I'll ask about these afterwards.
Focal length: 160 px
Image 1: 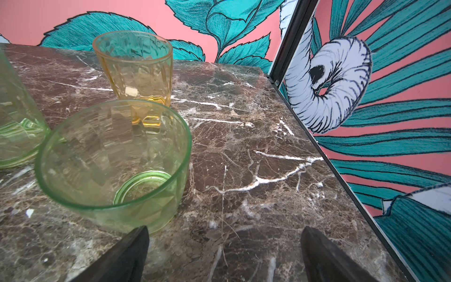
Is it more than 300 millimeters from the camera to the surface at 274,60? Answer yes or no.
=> yes
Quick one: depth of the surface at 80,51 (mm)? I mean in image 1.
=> 323 millimeters or so.
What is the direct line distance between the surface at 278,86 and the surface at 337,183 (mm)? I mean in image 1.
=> Somewhere around 329 millimeters.
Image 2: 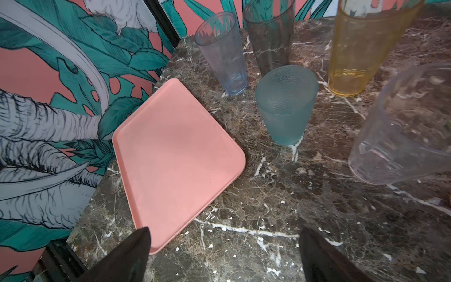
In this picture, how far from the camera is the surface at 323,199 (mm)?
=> It's 246 millimeters away.
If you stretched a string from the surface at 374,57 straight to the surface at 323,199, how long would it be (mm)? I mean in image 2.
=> Around 199 millimeters.
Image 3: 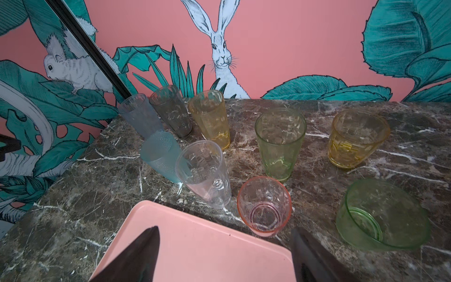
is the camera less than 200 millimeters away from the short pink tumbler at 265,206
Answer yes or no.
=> no
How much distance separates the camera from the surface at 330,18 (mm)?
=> That's 351 millimeters.
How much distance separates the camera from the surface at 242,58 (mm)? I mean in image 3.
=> It's roughly 478 millimeters from the lens.
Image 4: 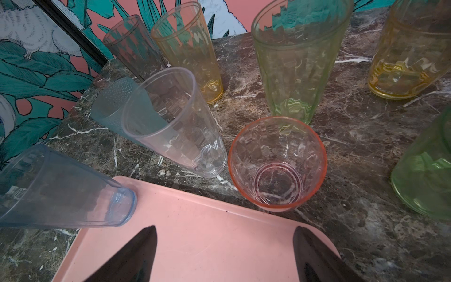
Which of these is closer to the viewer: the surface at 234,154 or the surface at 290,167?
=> the surface at 234,154
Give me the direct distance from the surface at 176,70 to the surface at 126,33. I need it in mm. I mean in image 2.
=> Roughly 173 millimeters in a straight line.
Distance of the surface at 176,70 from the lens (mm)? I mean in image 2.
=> The surface at 176,70 sits about 535 millimeters away.
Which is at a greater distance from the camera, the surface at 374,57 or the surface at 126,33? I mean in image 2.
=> The surface at 126,33 is farther.
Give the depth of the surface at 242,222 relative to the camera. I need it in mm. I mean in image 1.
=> Maybe 172 millimeters.
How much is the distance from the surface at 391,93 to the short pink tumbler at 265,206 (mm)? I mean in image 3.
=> Best guess: 435 millimeters.
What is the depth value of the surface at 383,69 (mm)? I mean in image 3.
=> Somewhere near 380 millimeters.
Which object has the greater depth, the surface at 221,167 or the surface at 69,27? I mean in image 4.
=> The surface at 69,27 is deeper.
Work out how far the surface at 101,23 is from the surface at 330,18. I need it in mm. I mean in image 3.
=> Just about 703 millimeters.
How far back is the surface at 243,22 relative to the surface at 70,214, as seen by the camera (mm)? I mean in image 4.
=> My estimate is 220 millimeters.
